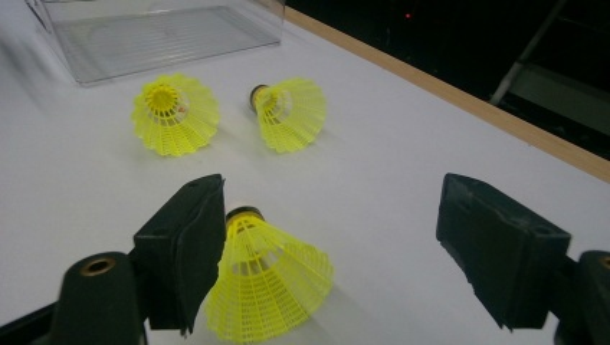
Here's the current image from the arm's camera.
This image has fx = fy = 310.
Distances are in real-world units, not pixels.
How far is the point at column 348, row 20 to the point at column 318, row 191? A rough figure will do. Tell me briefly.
Looks like 1432 mm.
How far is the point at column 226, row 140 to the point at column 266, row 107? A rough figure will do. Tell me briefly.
Looks like 47 mm.
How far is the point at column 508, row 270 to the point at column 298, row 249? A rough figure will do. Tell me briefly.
Looks like 117 mm.
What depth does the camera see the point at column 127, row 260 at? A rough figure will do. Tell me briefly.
It's roughly 62 mm from the lens.
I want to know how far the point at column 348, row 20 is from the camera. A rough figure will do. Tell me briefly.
Its depth is about 1465 mm.
